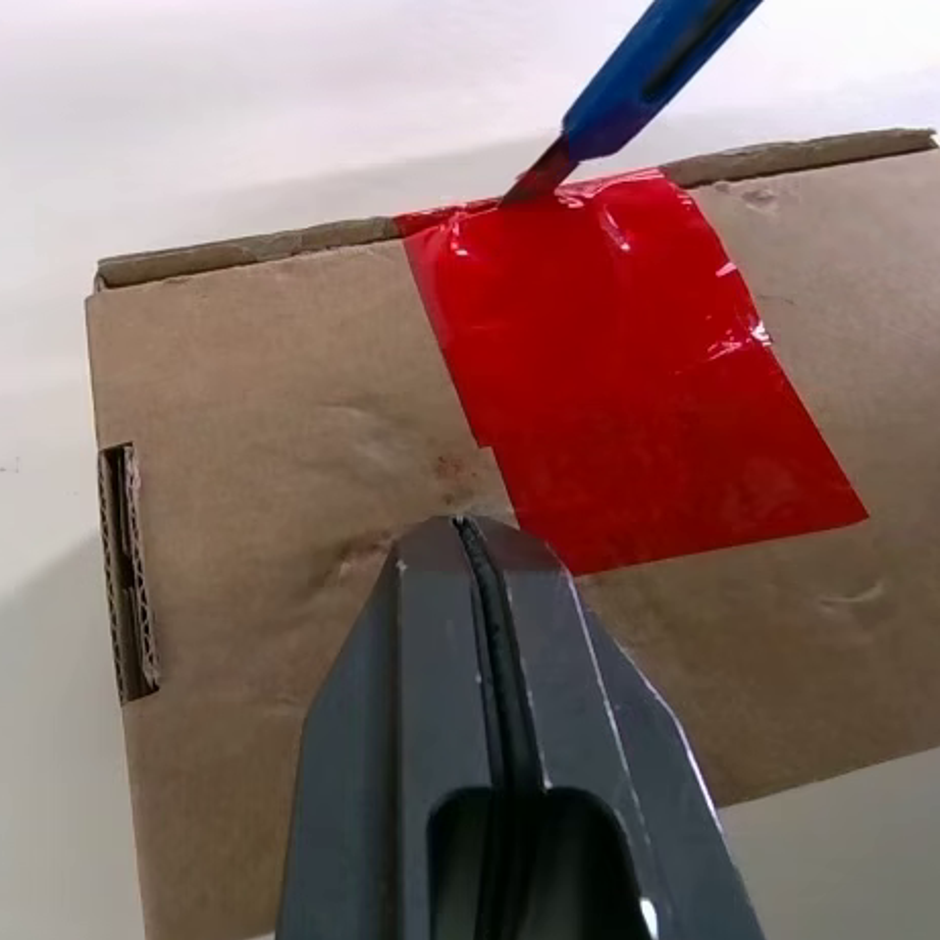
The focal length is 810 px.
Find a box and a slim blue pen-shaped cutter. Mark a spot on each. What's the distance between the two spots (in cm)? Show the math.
Box: at (286, 427), depth ≈ 11.3 cm
Slim blue pen-shaped cutter: at (675, 35), depth ≈ 11.1 cm
Gap across the image ≈ 7.7 cm
Depth gap = 11.3 − 11.1 = 0.2 cm
Distance = √(gap across the image² + depth gap²) = √(7.7² + 0.2²) = 7.7 cm
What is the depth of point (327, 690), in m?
0.069
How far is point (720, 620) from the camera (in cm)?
10.3
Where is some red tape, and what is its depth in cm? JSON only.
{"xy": [631, 398], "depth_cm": 11.7}
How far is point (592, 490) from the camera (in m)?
0.110
